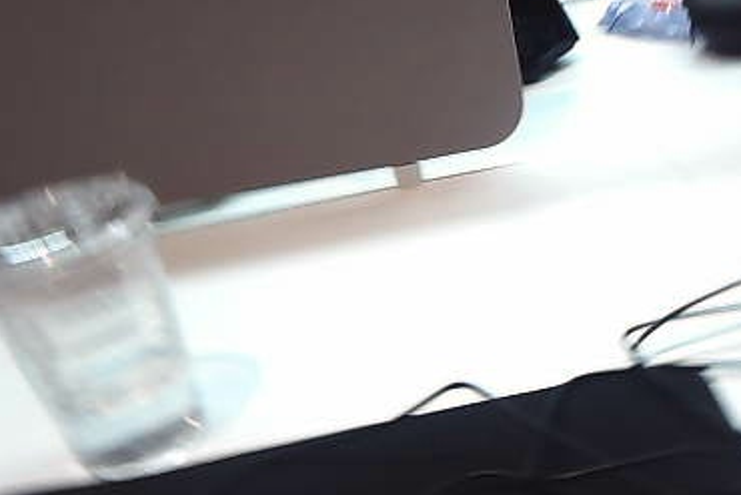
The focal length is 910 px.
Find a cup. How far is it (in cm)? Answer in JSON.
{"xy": [61, 263], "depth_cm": 38.5}
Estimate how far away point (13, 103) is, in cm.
69.1
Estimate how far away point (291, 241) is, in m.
0.679
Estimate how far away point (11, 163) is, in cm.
71.5
